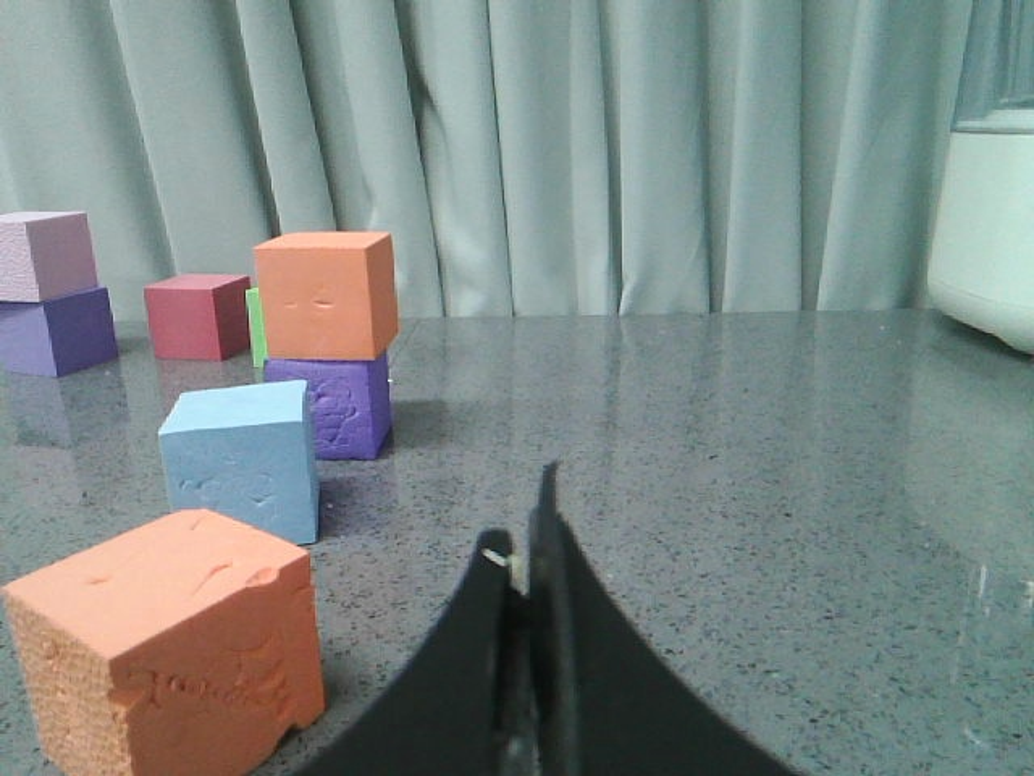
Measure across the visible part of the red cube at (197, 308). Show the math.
True size ≈ 7.2 cm
Opposite edges: (197, 274), (197, 359)
Size in the image = 359 - 274 = 85 px
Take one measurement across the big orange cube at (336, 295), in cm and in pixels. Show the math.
True size ≈ 7.4 cm
Opposite edges: (263, 299), (395, 293)
Size in the image = √((395 - 263)² + (299 - 293)²) = 132 px
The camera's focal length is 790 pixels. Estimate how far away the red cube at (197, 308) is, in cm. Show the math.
Distance from the camera = focal length · true size / size in the image = 790 · 7.2 / 85 = 66.9 cm
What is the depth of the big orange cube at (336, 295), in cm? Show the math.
Distance from the camera = focal length · true size / size in the image = 790 · 7.4 / 132 = 44.3 cm
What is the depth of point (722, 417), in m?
0.51
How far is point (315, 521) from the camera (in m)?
0.37
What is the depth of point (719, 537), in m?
0.36
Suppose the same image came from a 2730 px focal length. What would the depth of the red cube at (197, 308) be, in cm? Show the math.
Distance from the camera = focal length · true size / size in the image = 2730 · 7.2 / 85 = 231.2 cm
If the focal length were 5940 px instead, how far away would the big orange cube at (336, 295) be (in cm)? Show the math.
Distance from the camera = focal length · true size / size in the image = 5940 · 7.4 / 132 = 333.0 cm
